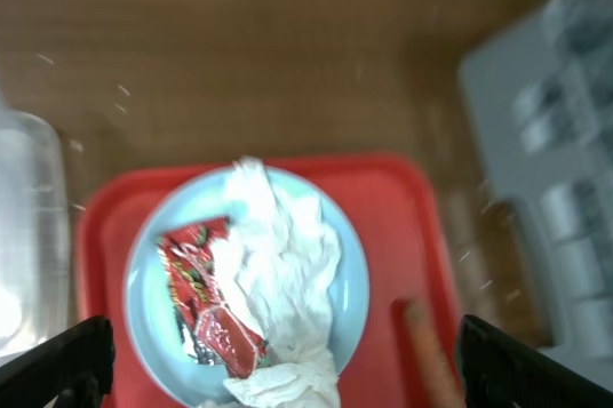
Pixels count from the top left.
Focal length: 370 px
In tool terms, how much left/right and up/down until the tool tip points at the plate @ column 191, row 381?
6.8 cm to the left and 15.8 cm down.
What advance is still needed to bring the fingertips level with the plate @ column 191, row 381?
~11.0 cm.
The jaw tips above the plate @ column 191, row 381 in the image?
Yes.
